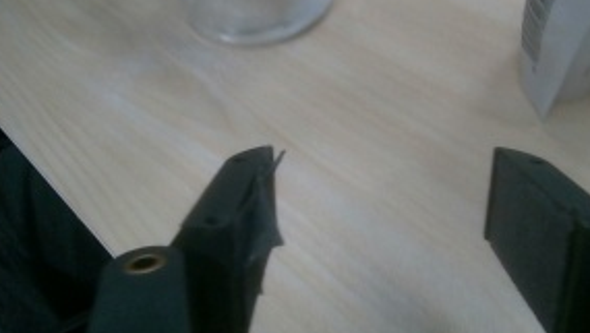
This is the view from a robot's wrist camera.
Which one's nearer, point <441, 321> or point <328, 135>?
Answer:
Point <441, 321>.
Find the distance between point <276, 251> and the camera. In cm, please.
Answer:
15.0 centimetres.
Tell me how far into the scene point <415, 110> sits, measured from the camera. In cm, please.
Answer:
17.9 centimetres.
